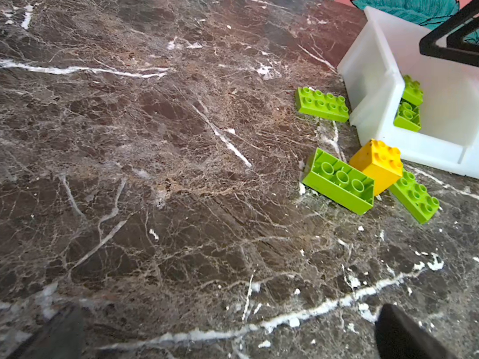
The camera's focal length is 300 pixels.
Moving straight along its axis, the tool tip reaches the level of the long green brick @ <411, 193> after 19.6 cm.
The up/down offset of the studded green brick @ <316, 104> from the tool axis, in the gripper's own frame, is 2.7 cm down.
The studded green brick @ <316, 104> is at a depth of 35.2 cm.
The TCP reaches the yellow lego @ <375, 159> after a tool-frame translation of 14.5 cm to the right, 4.9 cm down and 18.7 cm forward.
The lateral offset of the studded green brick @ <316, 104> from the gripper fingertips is 11.0 cm to the right.
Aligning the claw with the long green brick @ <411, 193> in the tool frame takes 19.5 cm to the right and 9.1 cm down.
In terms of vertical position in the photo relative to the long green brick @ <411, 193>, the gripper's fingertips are further down.
